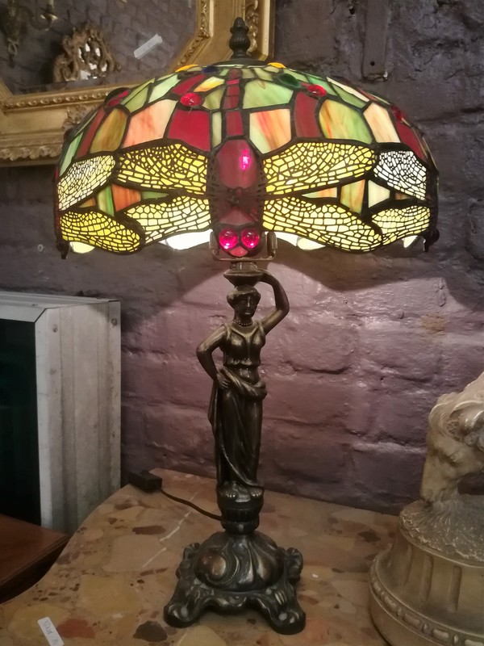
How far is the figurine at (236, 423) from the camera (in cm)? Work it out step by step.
Edges: (252, 261), (229, 612)
Physical size ~ 40.4 cm
Size in the image = sqrt((252 - 229)**2 + (612 - 261)**2) = 352 px
Focal length ~ 480 px
Depth = focal length * physical size / size in the image = 480 * 40.4 / 352 = 55.1 cm
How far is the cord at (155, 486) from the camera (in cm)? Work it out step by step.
Edges: (128, 472), (221, 519)
Physical size ~ 16.7 cm
Size in the image = sqrt((221 - 128)**2 + (519 - 472)**2) = 104 px
Depth = focal length * physical size / size in the image = 480 * 16.7 / 104 = 77.1 cm
